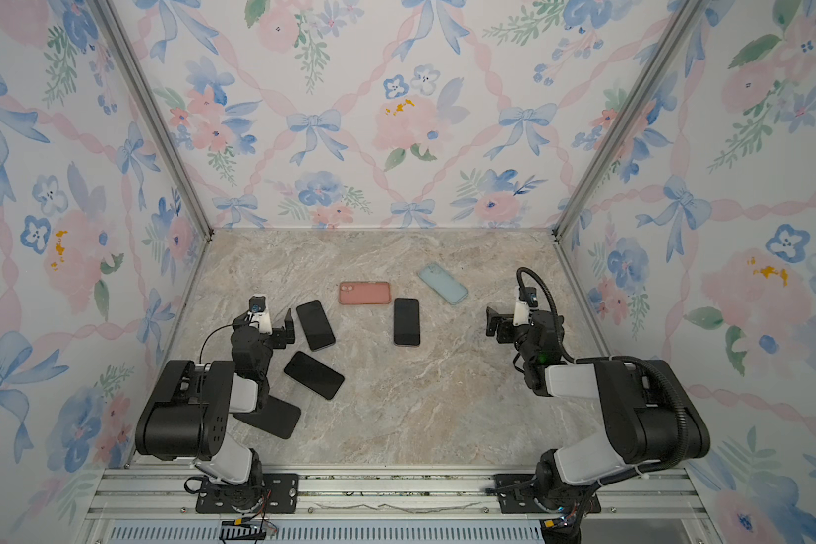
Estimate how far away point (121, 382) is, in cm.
83.2
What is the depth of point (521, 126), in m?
0.991
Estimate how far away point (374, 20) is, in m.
0.808
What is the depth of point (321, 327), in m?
0.998
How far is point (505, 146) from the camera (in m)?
1.036
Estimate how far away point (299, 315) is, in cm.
102.4
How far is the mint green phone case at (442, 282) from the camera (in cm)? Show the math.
True size: about 15.9 cm
Endpoints: (421, 266), (463, 299)
Size in the image = sqrt((463 - 421)^2 + (299 - 266)^2) = 53 px
Focal length: about 370 px
Distance from the camera = focal length * true size / size in the image = 370 * 15.9 / 53 = 111.0 cm
